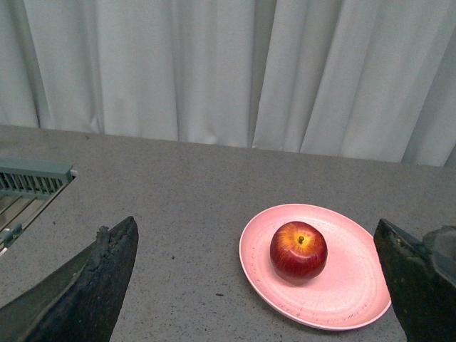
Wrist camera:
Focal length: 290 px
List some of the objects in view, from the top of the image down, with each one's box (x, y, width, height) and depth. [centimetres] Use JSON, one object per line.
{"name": "white curtain", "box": [0, 0, 456, 167], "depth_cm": 64.1}
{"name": "green dish rack", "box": [0, 157, 73, 99], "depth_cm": 65.2}
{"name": "pink plate", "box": [239, 204, 152, 127], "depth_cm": 40.0}
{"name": "red apple", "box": [270, 221, 58, 63], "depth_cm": 37.6}

